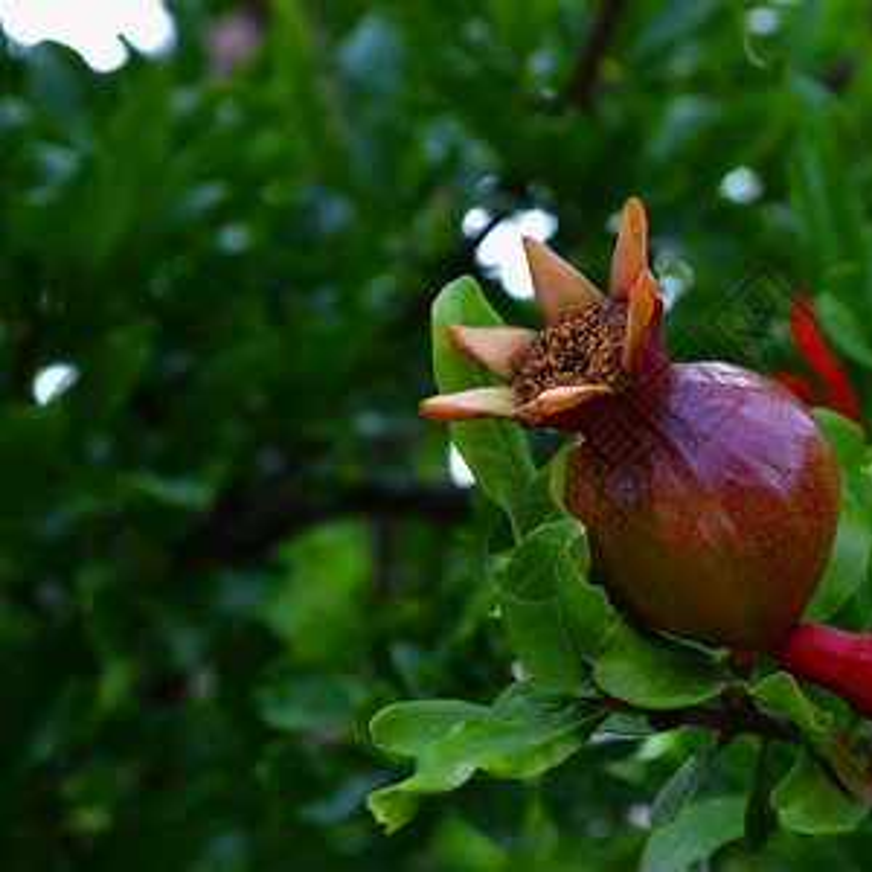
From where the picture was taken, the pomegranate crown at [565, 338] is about 33.4 centimetres away.
